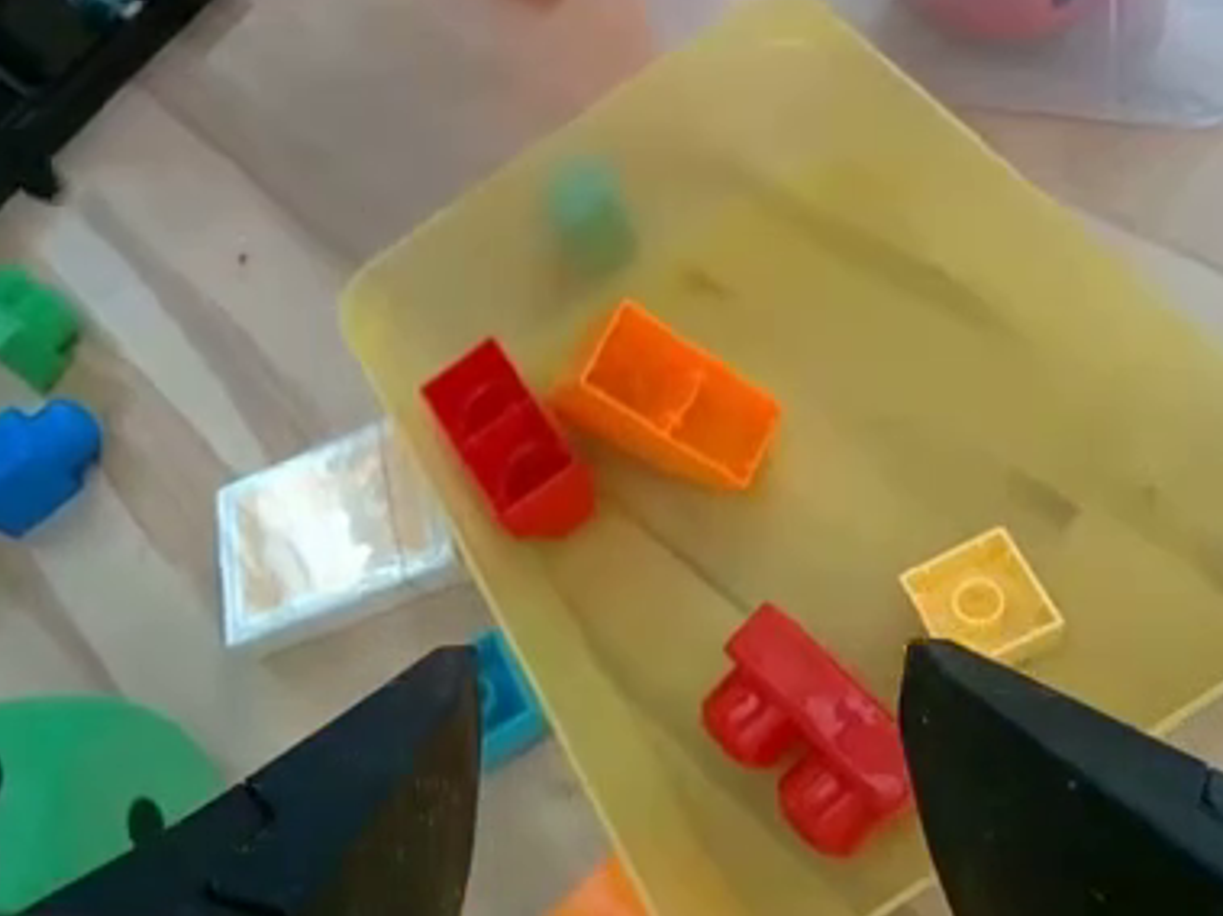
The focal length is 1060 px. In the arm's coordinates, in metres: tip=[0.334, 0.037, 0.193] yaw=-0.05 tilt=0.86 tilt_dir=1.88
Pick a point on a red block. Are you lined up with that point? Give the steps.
Red block: at (788, 704)
Where the gripper would land if it went straight down: (943, 887)
Error right in the picture ≈ -0.030 m
Error up in the picture ≈ 0.045 m
Picture right, in the arm's axes = (cos(yaw), sin(yaw)) = (cos(-0.05), sin(-0.05)) = (0.999, -0.050)
Picture up, in the arm's axes = (-sin(yaw), cos(yaw)) = (0.050, 0.999)
Move = error right × picture right + error up × picture up = -0.030 × (0.999, -0.050) + 0.045 × (0.050, 0.999) = (-0.028, 0.046) m
Target = tip + move = (0.334, 0.037) + (-0.028, 0.046) = (0.306, 0.083) m
Distance to move = √((-0.028)² + 0.046²) = 0.054 m
Lined up (within 0.02 m)? 0.054 ≥ 0.02, so no
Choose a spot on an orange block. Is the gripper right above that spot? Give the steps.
Orange block: at (659, 398)
Where the gripper would land if it went straight down: (943, 887)
Error right in the picture ≈ -0.064 m
Error up in the picture ≈ 0.145 m
Picture right, in the arm's axes = (cos(yaw), sin(yaw)) = (cos(-0.05), sin(-0.05)) = (0.999, -0.050)
Picture up, in the arm's axes = (-sin(yaw), cos(yaw)) = (0.050, 0.999)
Move = error right × picture right + error up × picture up = -0.064 × (0.999, -0.050) + 0.145 × (0.050, 0.999) = (-0.057, 0.148) m
Target = tip + move = (0.334, 0.037) + (-0.057, 0.148) = (0.277, 0.185) m
Distance to move = √((-0.057)² + 0.148²) = 0.159 m
Lined up (within 0.02 m)? 0.159 ≥ 0.02, so no
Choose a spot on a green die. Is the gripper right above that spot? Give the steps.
Green die: at (20, 791)
Where the gripper would land if it went straight down: (943, 887)
Error right in the picture ≈ -0.237 m
Error up in the picture ≈ 0.024 m
Picture right, in the arm's axes = (cos(yaw), sin(yaw)) = (cos(-0.05), sin(-0.05)) = (0.999, -0.050)
Picture up, in the arm's axes = (-sin(yaw), cos(yaw)) = (0.050, 0.999)
Move = error right × picture right + error up × picture up = -0.237 × (0.999, -0.050) + 0.024 × (0.050, 0.999) = (-0.236, 0.036) m
Target = tip + move = (0.334, 0.037) + (-0.236, 0.036) = (0.098, 0.073) m
Distance to move = √((-0.236)² + 0.036²) = 0.239 m
Lined up (within 0.02 m)? 0.239 ≥ 0.02, so no
